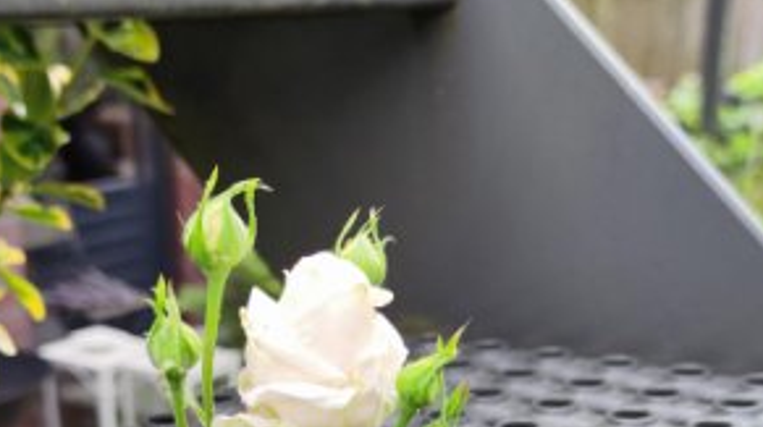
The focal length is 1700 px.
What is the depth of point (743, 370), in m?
0.771
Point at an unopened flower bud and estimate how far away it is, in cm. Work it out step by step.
Pixel: (221, 229)
Edge pixels: (205, 273), (245, 179)
Size in pixels = √((245 − 205)² + (273 − 179)²) = 102 px
Real size ≈ 3.0 cm
Depth = focal length × real size / size in pixels = 1700 × 3.0 / 102 = 50.0 cm
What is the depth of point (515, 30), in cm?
76.4
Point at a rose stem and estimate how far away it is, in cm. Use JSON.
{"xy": [208, 375], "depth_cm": 51.8}
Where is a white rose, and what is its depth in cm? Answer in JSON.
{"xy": [318, 357], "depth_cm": 49.6}
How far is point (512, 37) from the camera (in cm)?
76.6
